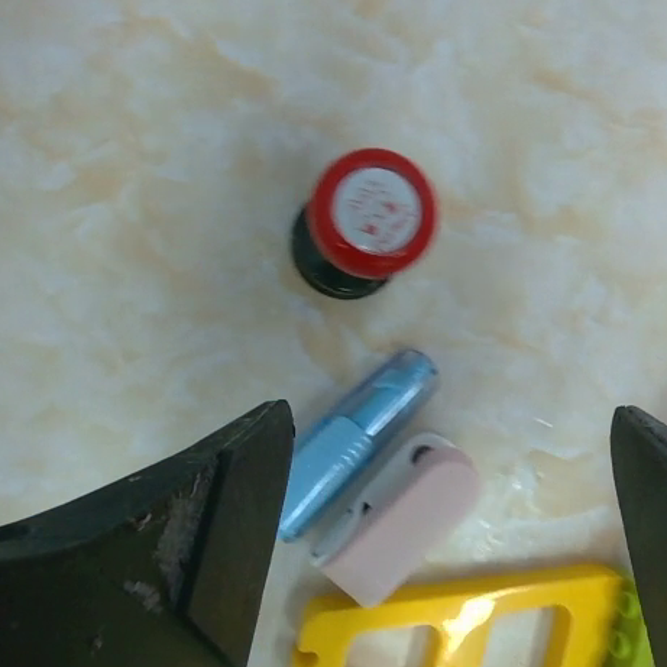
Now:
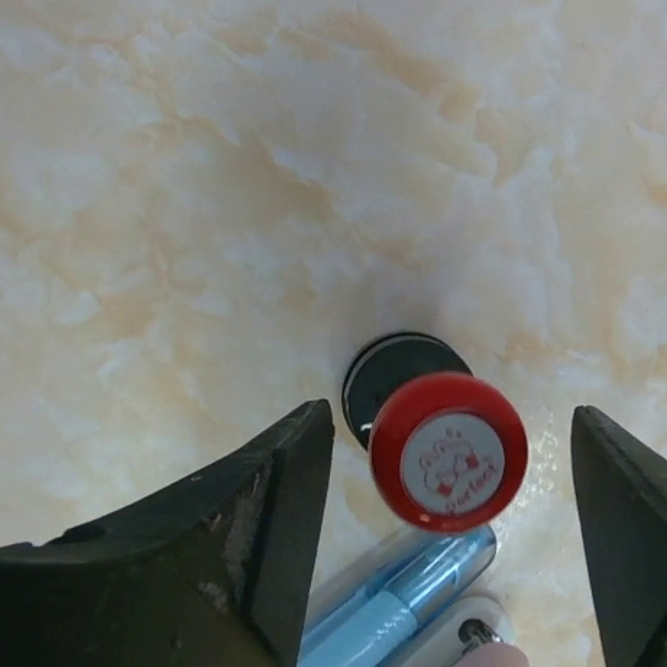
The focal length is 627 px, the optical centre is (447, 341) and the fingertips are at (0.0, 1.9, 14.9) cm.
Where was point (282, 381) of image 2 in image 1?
[238, 236]
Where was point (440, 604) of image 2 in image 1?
[393, 427]
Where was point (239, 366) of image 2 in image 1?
[200, 225]
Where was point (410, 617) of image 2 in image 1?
[368, 442]
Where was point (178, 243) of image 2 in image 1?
[142, 120]
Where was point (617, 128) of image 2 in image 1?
[503, 25]
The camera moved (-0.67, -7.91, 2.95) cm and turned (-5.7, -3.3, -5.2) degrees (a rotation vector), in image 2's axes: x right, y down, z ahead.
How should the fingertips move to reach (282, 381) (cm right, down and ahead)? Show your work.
Match in image 1: (238, 236)
Lens distortion: small
Corrected for the turn = (238, 236) rotated by (5.7, 3.3, 5.2) degrees = (286, 156)
Parallax in y = 156 − 381 = -225 px
Pixels from centre = 156 − 341 = -185 px
Depth = (focal length × move down − pixels from centre × move ahead) / parallax = (627 × (-7.91) − (-185) × 2.95) / (-225) = (-4959.57 − (-545.75)) / (-225) = -4413.82 / (-225) = 19.6 cm
Right of the camera = (x − centre x) × depth / focal length = (282 − 447) × 19.6 / 627 = -5.2 cm
Down from the camera = (y − centre y) × depth / focal length = (381 − 341) × 19.6 / 627 = 1.3 cm
Offset = (right, down, depth) − fingertips = (-5.2, 1.3, 19.6) − (0.0, 1.9, 14.9) = (-5.2, -0.6, 4.7) cm
If I closed now, would that point be between the fingertips? no
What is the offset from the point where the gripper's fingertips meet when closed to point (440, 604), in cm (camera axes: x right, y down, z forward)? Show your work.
Match in image 1: (393, 427)
Lens distortion: small
Corrected for the turn = (393, 427) rotated by (5.7, 3.3, 5.2) degrees = (425, 360)
Parallax in y = 360 − 604 = -244 px
Pixels from centre = 360 − 341 = 19 px
Depth = (focal length × move down − pixels from centre × move ahead) / parallax = (627 × (-7.91) − 19 × 2.95) / (-244) = (-4959.57 − 56.05) / (-244) = -5015.62 / (-244) = 20.6 cm
Right of the camera = (x − centre x) × depth / focal length = (440 − 447) × 20.6 / 627 = -0.2 cm
Down from the camera = (y − centre y) × depth / focal length = (604 − 341) × 20.6 / 627 = 8.6 cm
Offset = (right, down, depth) − fingertips = (-0.2, 8.6, 20.6) − (0.0, 1.9, 14.9) = (-0.2, 6.7, 5.7) cm
If I closed now, would that point be between the fingertips? no
